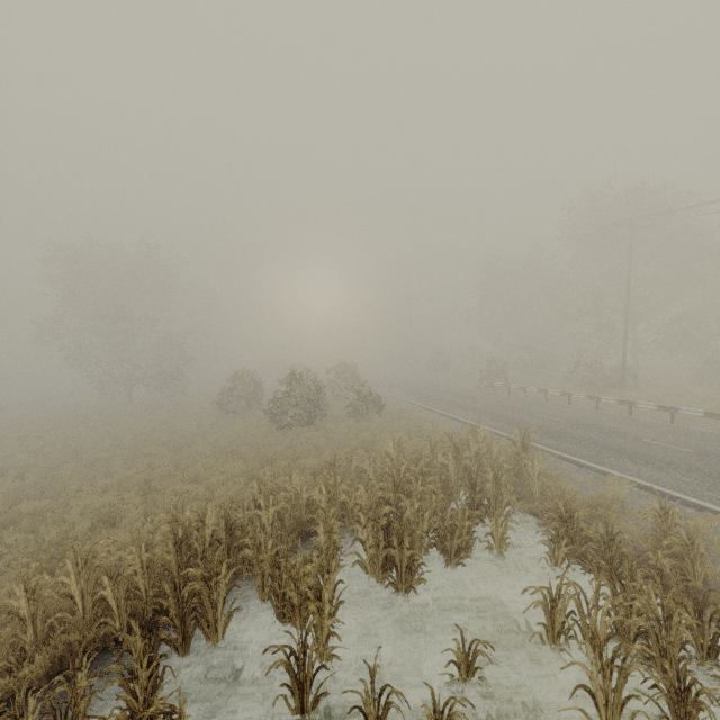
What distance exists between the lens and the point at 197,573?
6289 mm

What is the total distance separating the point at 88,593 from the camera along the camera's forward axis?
6.72m

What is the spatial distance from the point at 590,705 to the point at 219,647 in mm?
6186

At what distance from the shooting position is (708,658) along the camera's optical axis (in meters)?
5.46

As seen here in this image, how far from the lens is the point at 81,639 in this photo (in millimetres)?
6180

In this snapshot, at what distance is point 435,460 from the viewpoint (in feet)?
39.2

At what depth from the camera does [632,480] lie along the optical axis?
11.2 metres

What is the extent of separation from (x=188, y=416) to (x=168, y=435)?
7.43m

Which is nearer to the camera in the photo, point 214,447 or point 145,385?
point 214,447

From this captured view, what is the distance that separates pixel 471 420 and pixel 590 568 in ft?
43.8

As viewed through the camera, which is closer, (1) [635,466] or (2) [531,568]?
(2) [531,568]

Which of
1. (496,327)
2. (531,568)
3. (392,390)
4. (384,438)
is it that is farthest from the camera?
(496,327)

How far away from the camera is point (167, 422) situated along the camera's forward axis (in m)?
26.7

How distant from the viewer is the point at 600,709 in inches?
185

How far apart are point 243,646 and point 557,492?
9.00m

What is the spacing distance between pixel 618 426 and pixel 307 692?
1723 centimetres

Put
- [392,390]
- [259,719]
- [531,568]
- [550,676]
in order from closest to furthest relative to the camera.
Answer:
1. [259,719]
2. [550,676]
3. [531,568]
4. [392,390]

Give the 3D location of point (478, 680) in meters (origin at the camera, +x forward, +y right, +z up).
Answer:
(5.49, 1.81, -4.88)

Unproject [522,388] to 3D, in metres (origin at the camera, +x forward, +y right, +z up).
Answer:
(27.08, 12.23, -2.16)

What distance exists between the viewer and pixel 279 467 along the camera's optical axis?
14.9 meters
